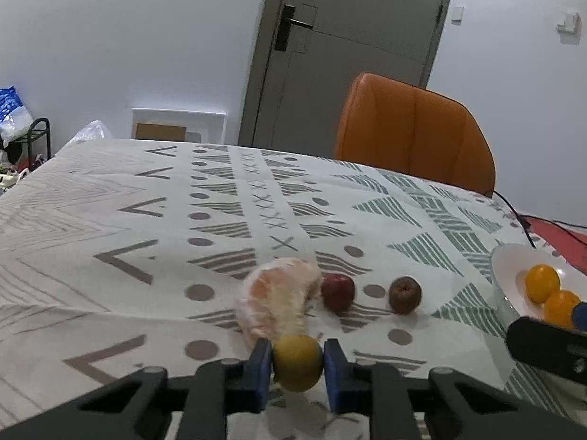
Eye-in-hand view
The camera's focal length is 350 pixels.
is the red jujube at pixel (337, 292) thinner than 4 centimetres across
Answer:
Yep
Which object has the greater depth, the orange chair or the brown jujube at pixel (404, 294)?
Answer:
Checking the orange chair against the brown jujube at pixel (404, 294), the farther from the camera turns out to be the orange chair.
Which sits further from the lens, the small yellow-green fruit or the red jujube at pixel (337, 292)?
Answer:
Checking the red jujube at pixel (337, 292) against the small yellow-green fruit, the farther from the camera turns out to be the red jujube.
distance from camera to the peeled pomelo segment?
Answer:
The z-distance from the camera to the peeled pomelo segment is 20.3 centimetres.
